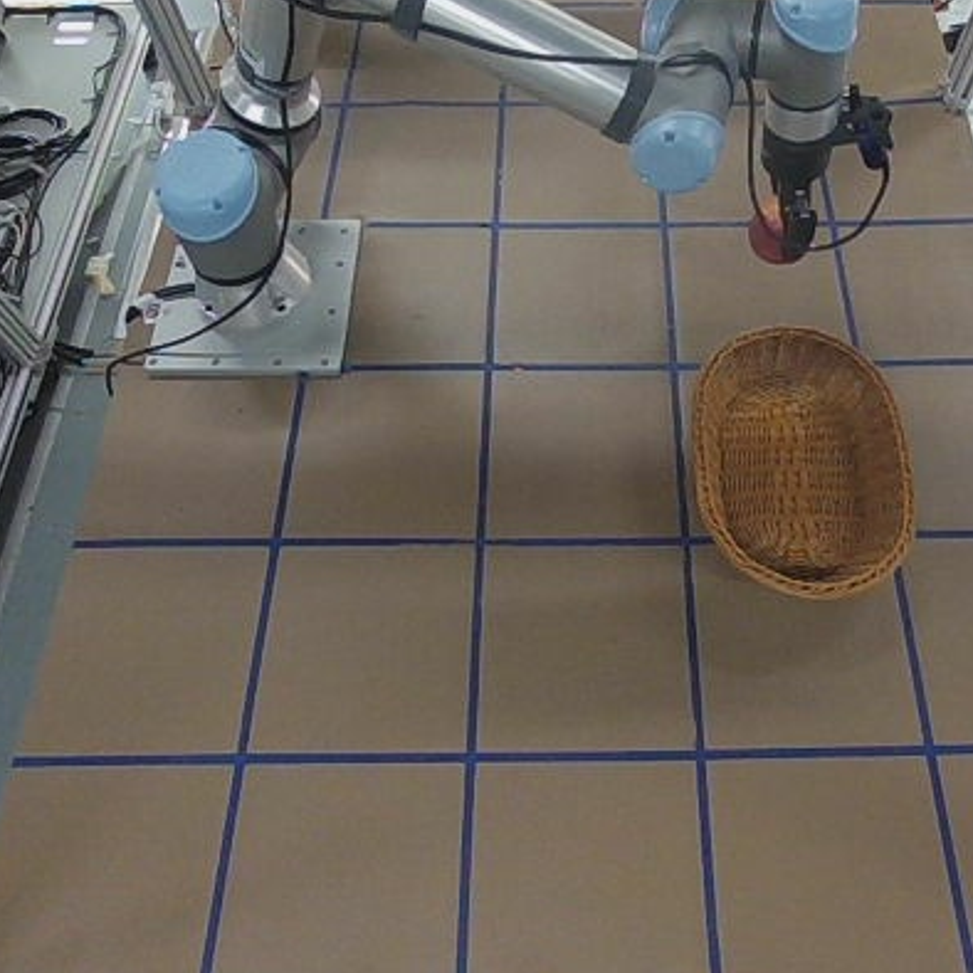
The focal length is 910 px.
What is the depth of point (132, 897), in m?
0.887
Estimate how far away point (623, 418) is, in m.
1.149
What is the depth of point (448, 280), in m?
1.254
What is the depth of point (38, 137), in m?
2.295
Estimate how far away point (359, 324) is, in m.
1.219
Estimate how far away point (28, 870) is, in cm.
89.6
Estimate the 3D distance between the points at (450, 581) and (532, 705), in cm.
16.8
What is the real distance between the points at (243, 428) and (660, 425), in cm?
52.6
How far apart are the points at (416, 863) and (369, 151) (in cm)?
97.5
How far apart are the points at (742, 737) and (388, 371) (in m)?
0.621
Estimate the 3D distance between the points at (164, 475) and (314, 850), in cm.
48.1
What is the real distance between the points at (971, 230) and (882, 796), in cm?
78.8
